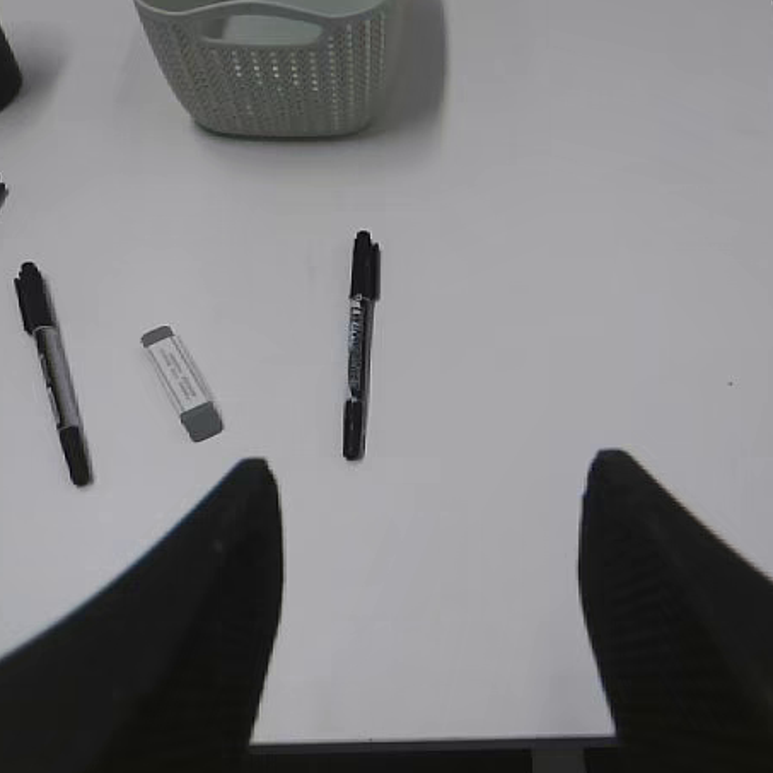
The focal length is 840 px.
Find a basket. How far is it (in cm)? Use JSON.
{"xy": [267, 50], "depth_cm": 45.1}
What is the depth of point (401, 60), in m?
0.57
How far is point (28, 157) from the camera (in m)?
0.50
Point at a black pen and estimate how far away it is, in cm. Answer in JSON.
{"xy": [366, 251], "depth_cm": 44.6}
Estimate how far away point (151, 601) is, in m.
0.08
